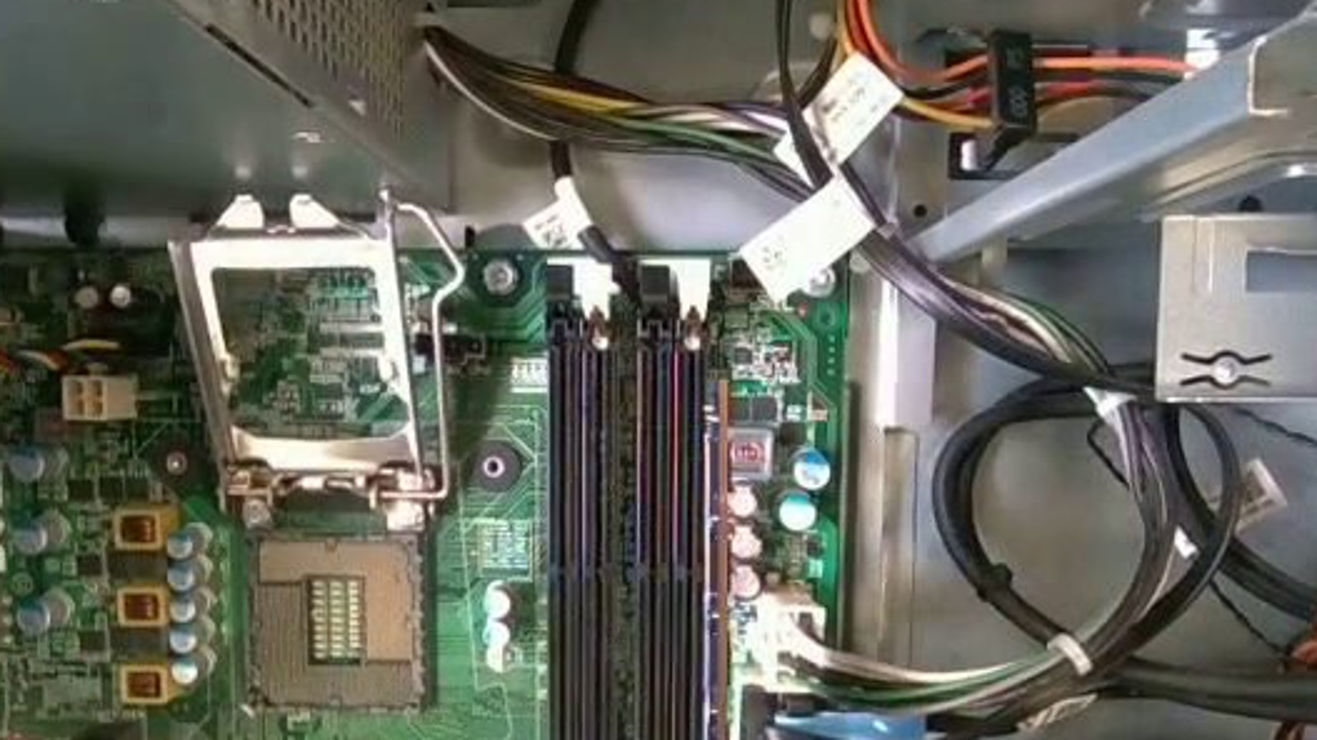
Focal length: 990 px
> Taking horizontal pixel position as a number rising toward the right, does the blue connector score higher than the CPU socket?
yes
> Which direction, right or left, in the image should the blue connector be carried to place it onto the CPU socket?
left
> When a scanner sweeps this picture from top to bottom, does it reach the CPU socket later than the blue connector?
no
